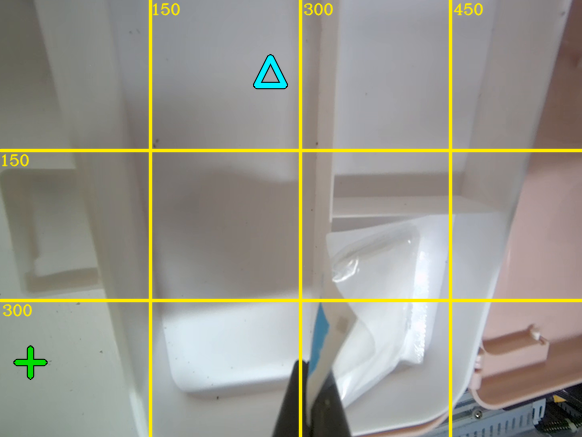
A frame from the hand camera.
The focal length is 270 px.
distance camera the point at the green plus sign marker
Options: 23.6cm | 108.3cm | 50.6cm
23.6cm
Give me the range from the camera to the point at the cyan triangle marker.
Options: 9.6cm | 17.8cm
9.6cm
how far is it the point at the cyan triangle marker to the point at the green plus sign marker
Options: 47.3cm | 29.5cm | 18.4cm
29.5cm
